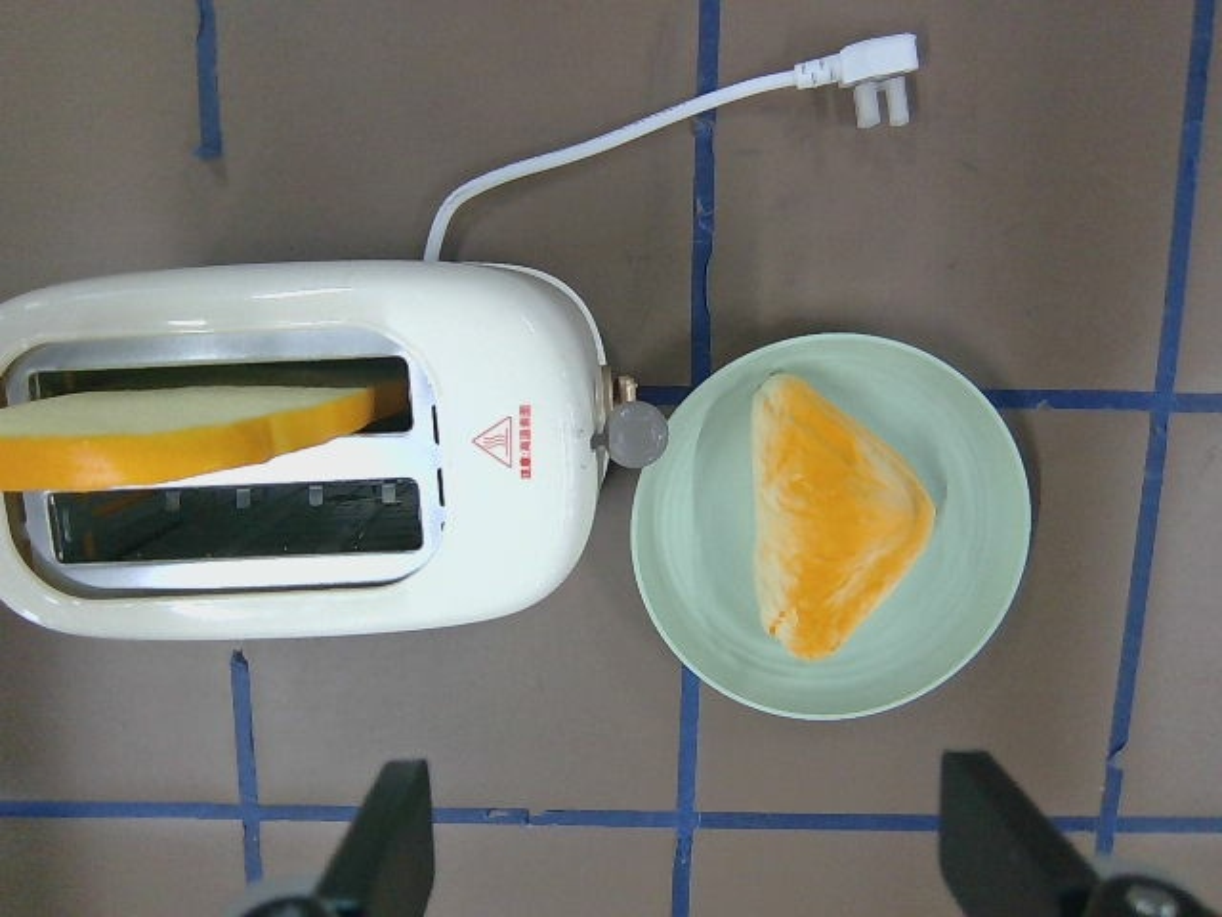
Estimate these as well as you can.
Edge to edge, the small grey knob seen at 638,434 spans 2.2 centimetres.
